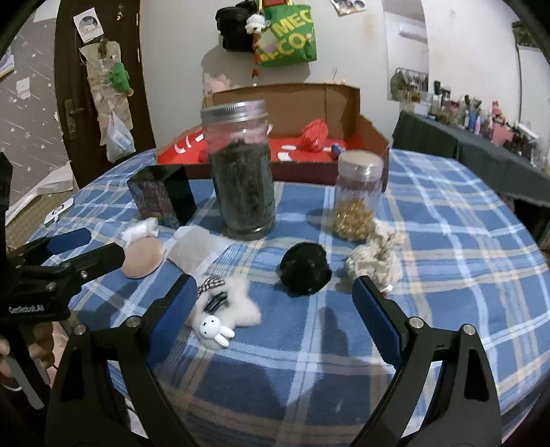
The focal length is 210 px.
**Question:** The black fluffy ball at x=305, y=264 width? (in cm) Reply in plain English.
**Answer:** A grasp on the black fluffy ball at x=305, y=264 requires a jaw opening of about 4 centimetres.

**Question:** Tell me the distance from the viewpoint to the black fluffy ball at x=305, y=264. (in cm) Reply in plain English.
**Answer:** The distance between the lens and the black fluffy ball at x=305, y=264 is 14 centimetres.

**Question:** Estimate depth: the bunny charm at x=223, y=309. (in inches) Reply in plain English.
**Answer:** The bunny charm at x=223, y=309 has a depth from the camera of 5 inches.

